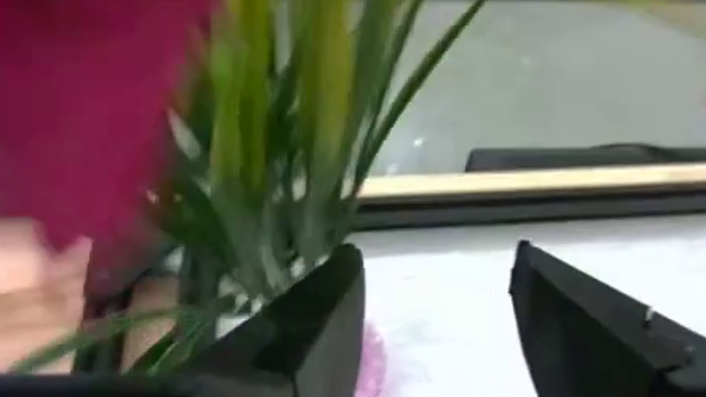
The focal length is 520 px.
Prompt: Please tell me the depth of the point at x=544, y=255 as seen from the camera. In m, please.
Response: Roughly 0.098 m

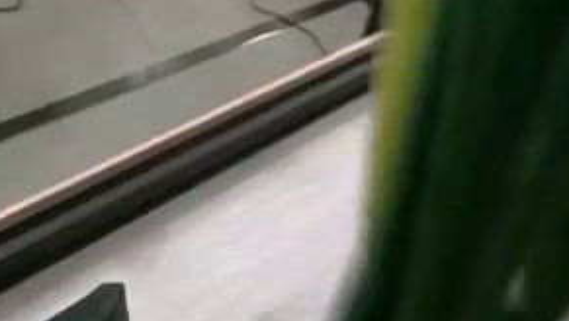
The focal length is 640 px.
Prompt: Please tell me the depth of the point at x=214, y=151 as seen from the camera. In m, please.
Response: Roughly 0.307 m

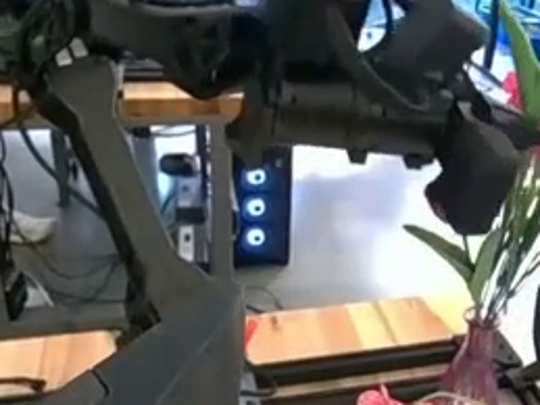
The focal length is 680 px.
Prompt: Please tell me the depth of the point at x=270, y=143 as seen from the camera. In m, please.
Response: Roughly 0.414 m

